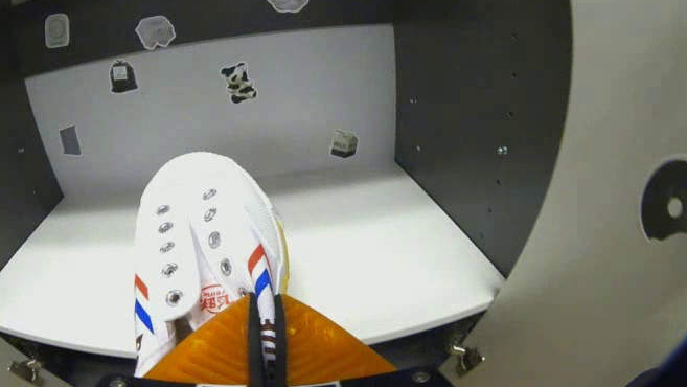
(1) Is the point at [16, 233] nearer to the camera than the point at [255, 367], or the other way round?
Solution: The point at [255, 367] is the nearer one.
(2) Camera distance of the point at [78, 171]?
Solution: The point at [78, 171] sits about 35.7 centimeters away.
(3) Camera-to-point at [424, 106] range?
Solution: The depth is 35.7 centimeters.
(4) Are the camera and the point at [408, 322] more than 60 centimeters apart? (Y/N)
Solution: N.
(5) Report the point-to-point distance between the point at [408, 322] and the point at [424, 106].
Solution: That's roughly 25.2 centimeters.
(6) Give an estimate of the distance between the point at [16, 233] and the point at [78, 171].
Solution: About 14.9 centimeters apart.
